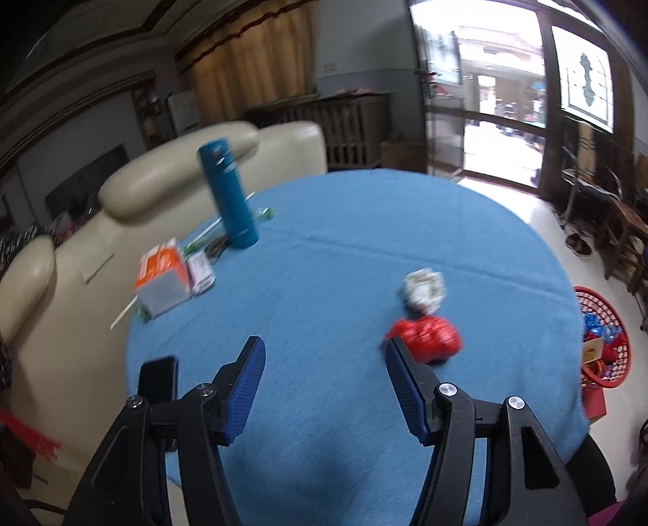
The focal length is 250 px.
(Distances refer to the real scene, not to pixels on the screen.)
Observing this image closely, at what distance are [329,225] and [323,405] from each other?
0.361 meters

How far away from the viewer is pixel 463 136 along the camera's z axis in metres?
1.836

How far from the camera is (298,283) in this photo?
15.22 inches

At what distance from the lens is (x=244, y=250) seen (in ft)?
1.592

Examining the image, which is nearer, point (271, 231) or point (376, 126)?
point (271, 231)

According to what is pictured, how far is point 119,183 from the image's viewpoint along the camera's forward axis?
42.3 centimetres

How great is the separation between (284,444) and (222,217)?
40.6 centimetres

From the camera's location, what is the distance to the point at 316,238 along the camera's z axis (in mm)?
478

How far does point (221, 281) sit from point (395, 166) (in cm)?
212.1

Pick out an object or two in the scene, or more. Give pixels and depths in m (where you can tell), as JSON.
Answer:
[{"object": "black phone", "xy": [158, 378], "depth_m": 0.269}, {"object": "cream sofa", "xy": [60, 283]}, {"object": "crumpled white paper ball", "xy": [423, 289], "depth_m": 0.294}, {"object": "teal bottle", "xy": [230, 194], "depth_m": 0.421}, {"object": "blue tablecloth", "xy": [344, 251], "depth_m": 0.431}, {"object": "crumpled red wrapper", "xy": [429, 338], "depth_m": 0.231}]

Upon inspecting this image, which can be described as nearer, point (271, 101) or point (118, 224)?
point (118, 224)

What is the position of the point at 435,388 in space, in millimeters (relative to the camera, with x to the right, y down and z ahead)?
(38, 37, 72)

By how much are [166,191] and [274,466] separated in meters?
0.629

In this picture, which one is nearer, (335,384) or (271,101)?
(335,384)

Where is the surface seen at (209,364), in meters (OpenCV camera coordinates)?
(-0.150, 0.114, 0.290)

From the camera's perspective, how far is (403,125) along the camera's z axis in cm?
210.2

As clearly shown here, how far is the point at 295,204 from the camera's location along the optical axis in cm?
62.0

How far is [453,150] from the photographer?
5.827ft
